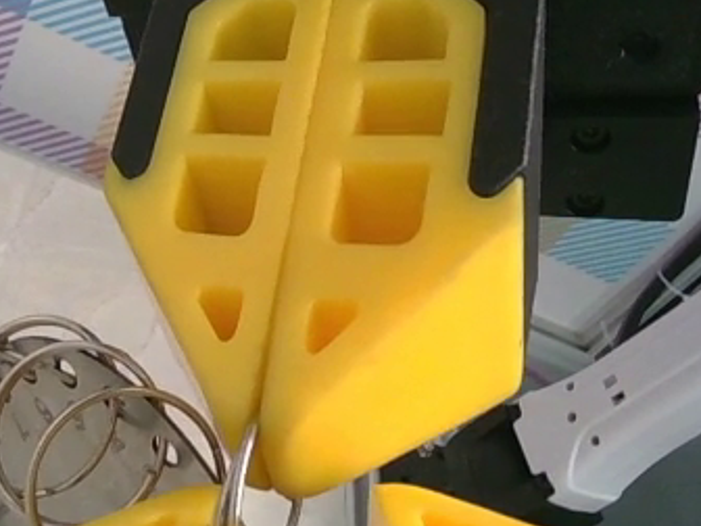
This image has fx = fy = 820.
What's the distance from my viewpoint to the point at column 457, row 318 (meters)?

0.090 m.

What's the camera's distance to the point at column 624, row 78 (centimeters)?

Maybe 13.9 cm.

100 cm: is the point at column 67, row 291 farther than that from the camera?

No

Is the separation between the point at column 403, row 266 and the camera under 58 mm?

No

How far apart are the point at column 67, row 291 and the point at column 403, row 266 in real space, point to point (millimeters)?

About 530 mm apart.

